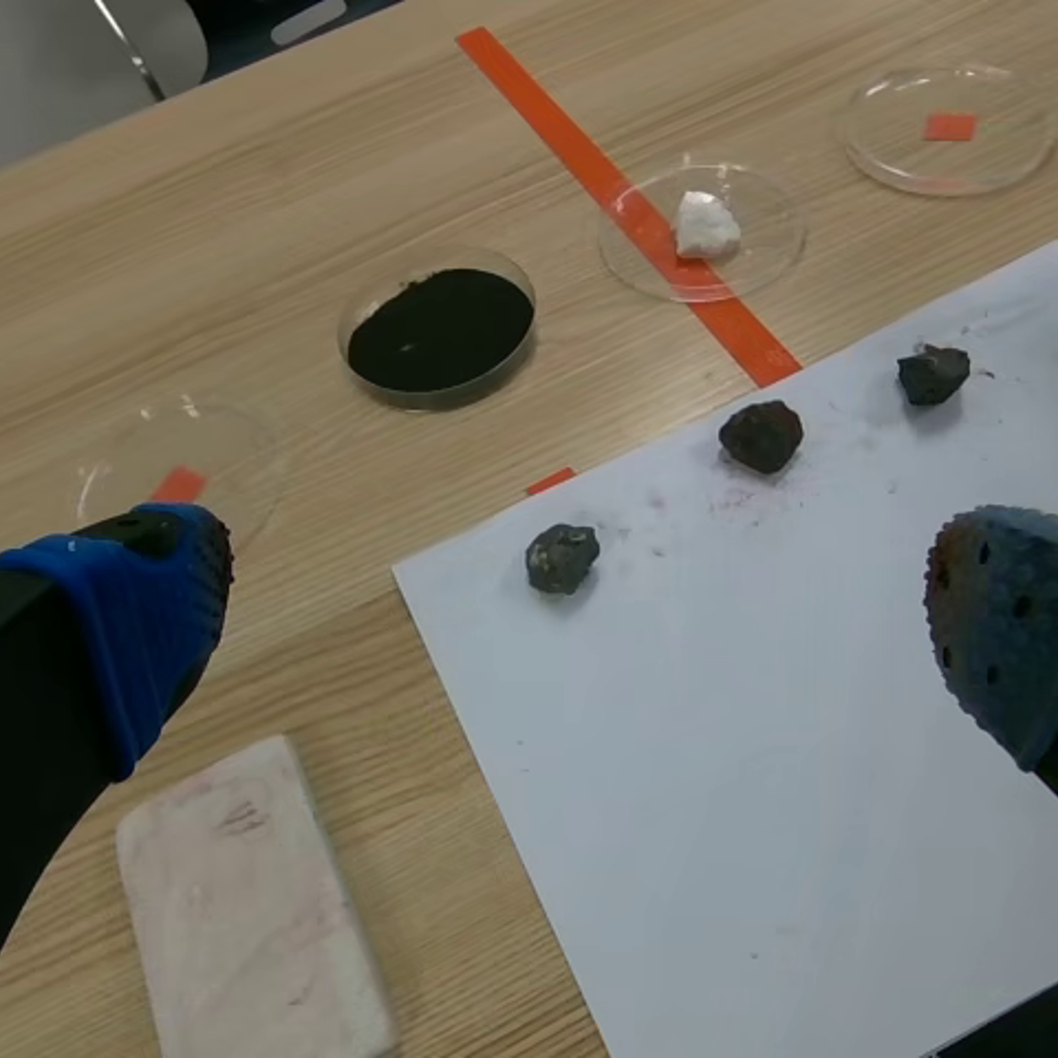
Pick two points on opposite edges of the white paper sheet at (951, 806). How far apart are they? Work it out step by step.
Actual span: about 17.4 cm
Endpoints: (789, 473), (1040, 988)
Span in pixels = sqrt((1040 - 789)^2 + (988 - 473)^2) = 573 px
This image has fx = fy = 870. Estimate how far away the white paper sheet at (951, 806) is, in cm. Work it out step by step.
Depth = focal length * actual span / span in pixels = 870 * 17.4 / 573 = 26.4 cm
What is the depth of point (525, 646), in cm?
30.1
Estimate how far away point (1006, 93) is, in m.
0.410
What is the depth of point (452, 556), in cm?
32.5
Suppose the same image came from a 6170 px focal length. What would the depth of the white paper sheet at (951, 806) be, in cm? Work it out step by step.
Depth = focal length * actual span / span in pixels = 6170 * 17.4 / 573 = 187.4 cm
